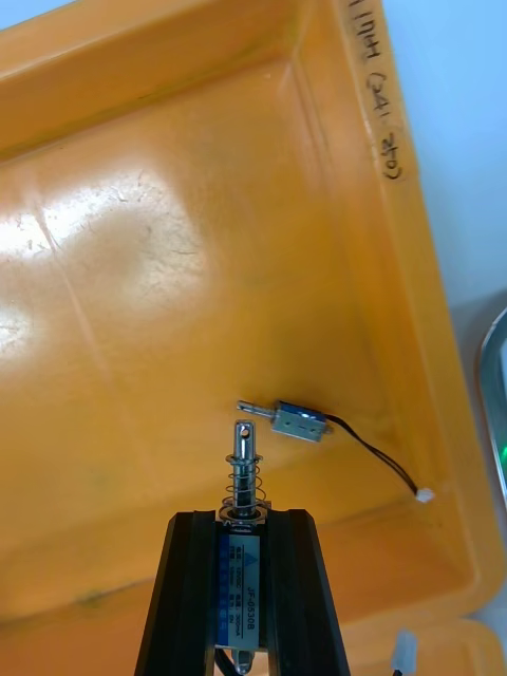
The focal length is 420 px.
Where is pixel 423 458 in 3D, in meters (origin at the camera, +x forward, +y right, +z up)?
(0.226, 0.098, -0.072)

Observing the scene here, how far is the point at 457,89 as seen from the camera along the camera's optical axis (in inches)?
8.46

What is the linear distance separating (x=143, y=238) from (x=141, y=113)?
63 mm

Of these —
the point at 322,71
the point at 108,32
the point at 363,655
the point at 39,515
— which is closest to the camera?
the point at 108,32

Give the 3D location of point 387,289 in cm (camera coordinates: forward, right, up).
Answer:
(19.0, 6.6, 1.7)

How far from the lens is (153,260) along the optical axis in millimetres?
229

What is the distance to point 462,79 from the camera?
0.21 m

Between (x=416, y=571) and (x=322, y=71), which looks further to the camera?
(x=416, y=571)

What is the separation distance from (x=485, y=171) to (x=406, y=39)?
0.264 ft

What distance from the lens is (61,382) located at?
24.3 centimetres

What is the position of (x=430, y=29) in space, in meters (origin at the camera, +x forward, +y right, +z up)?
(0.208, 0.095, 0.152)

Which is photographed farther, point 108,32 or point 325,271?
point 325,271

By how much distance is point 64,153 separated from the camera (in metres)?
0.21

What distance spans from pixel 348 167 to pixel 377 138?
0.110 ft

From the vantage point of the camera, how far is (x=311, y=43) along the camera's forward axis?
17.9 cm

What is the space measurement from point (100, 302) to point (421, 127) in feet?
0.65

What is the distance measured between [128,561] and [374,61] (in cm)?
30.7

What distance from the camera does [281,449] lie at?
257 mm

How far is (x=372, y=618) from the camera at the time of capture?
20.9cm

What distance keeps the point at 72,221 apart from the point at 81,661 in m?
0.26

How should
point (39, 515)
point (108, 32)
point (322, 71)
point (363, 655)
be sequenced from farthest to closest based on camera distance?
point (39, 515), point (363, 655), point (322, 71), point (108, 32)

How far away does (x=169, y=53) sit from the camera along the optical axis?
17.3 centimetres

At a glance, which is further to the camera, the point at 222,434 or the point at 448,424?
the point at 222,434
